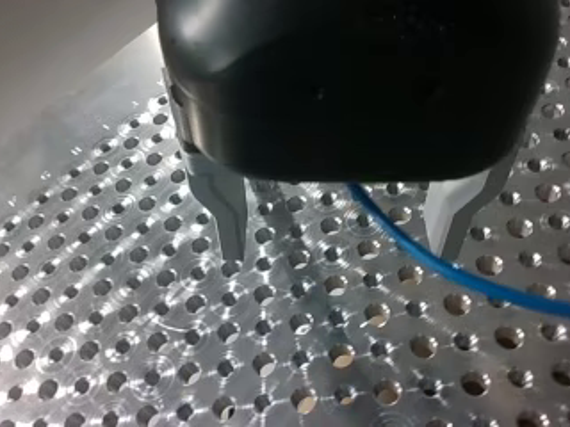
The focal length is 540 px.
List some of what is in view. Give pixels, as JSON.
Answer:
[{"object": "thin blue cable", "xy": [503, 290]}]

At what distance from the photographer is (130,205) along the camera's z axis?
0.844 feet

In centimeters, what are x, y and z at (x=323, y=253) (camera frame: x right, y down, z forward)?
(1.5, 1.6, 21.7)

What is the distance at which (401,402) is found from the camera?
17.6 cm

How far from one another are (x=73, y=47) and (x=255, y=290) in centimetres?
23.5

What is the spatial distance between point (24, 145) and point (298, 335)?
0.653 feet

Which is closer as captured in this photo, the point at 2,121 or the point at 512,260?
the point at 512,260

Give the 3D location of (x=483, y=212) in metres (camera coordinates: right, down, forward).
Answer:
(0.078, 0.000, 0.211)

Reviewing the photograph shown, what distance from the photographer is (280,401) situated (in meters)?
0.19

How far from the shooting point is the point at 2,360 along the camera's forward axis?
0.729ft

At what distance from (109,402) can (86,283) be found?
0.06 meters

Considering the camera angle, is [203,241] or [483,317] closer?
[483,317]

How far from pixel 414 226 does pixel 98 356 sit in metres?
0.13

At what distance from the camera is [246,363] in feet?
0.65

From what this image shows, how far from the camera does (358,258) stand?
211mm

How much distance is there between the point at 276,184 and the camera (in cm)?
24.4

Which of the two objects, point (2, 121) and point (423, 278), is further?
point (2, 121)

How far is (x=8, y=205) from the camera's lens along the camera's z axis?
0.28 metres
